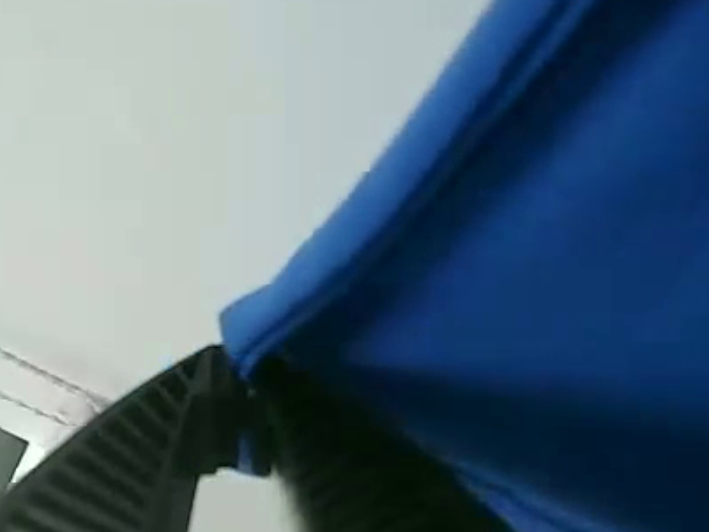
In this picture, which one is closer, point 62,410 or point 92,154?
point 92,154

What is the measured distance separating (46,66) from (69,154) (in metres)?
0.069

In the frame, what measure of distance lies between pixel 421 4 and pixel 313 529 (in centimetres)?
44.0

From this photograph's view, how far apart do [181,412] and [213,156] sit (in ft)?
1.522

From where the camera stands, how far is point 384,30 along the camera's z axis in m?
0.495

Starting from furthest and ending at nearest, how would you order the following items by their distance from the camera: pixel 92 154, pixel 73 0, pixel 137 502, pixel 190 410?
pixel 92 154
pixel 73 0
pixel 190 410
pixel 137 502

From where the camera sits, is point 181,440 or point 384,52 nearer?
point 181,440

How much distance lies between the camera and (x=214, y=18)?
0.497 meters

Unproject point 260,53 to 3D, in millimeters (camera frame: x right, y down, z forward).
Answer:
(-61, -138, 509)

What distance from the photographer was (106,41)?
20.09 inches

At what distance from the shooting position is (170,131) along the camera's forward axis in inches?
21.64

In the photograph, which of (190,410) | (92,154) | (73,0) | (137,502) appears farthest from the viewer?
(92,154)

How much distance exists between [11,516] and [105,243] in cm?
55.3

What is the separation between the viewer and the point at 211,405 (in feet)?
0.388

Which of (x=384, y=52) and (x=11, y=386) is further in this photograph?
(x=11, y=386)

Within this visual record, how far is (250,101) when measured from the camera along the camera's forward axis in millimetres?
530

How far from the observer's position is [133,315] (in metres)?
0.663

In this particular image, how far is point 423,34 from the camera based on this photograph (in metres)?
0.496

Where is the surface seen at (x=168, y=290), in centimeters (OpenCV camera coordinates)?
(-15.2, 2.0, 64.3)

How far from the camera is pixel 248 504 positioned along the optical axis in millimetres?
677

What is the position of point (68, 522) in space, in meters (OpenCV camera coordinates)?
(-0.032, 0.029, 0.089)

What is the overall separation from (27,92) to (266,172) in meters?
0.177

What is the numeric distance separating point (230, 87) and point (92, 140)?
0.376 feet
